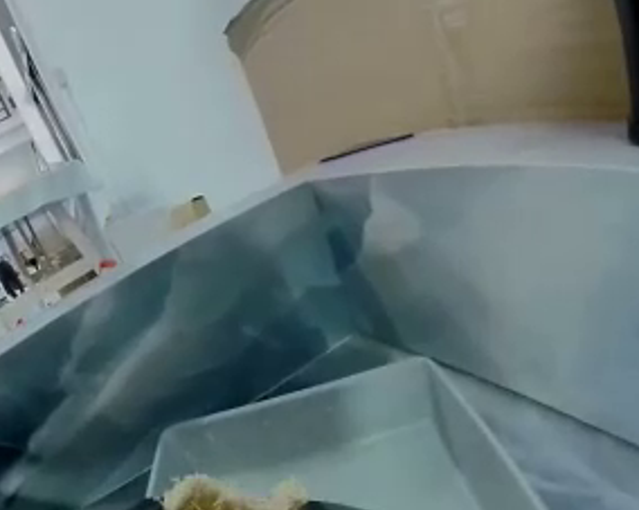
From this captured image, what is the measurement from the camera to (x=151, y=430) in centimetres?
18.2

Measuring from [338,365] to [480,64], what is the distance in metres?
0.253

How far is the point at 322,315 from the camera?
26.5 cm

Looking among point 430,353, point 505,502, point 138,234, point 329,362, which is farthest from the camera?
point 138,234

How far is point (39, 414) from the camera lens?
0.441ft

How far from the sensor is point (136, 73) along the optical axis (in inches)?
29.77

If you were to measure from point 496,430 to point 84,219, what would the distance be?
119.3cm

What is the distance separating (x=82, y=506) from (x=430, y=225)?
0.923 ft

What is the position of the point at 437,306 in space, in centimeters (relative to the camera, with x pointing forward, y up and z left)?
(20.8, -2.9, -7.2)

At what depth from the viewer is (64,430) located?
14.4cm

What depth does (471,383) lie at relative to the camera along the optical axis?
204mm

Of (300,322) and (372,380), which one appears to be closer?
(372,380)

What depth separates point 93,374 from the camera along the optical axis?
0.513ft

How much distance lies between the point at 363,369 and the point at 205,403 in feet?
0.388

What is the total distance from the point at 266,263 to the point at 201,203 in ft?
2.053

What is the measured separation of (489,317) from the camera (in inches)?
7.12

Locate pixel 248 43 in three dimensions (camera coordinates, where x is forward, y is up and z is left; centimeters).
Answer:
(43.9, 28.7, 8.2)

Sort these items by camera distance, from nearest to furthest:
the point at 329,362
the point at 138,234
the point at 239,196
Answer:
the point at 329,362 < the point at 239,196 < the point at 138,234

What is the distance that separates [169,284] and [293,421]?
107 millimetres

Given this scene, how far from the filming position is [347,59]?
1.125 ft

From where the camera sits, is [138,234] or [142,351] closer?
[142,351]

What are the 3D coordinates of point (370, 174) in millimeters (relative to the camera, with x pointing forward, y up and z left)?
(203, 46, -29)

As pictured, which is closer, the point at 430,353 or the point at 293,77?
the point at 430,353
